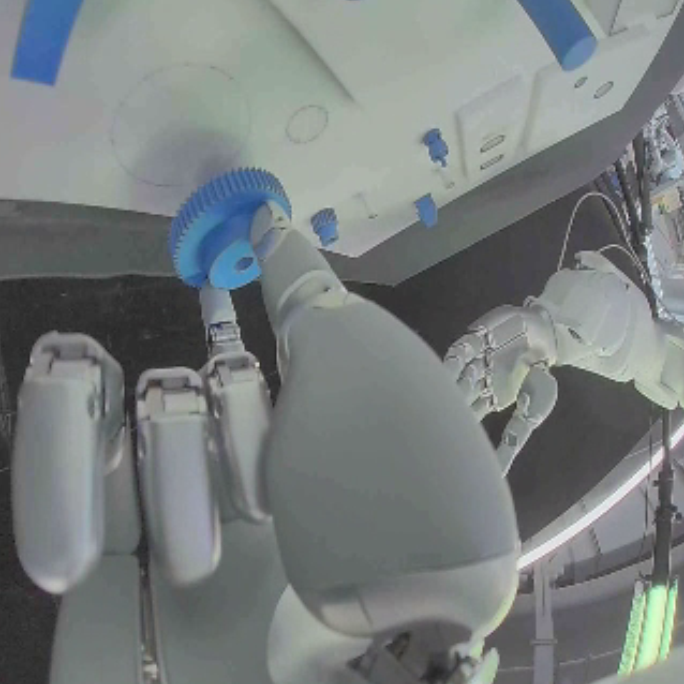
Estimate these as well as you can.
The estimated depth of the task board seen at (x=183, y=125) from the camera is 0.099 m.
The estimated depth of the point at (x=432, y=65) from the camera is 0.114 m.
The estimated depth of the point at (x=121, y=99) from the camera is 0.071 m.
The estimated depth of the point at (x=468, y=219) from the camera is 0.450 m.
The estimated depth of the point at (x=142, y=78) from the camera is 0.070 m.
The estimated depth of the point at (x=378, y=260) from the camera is 0.485 m.
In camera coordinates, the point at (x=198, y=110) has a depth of 0.096 m.
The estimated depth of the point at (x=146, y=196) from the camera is 0.123 m.
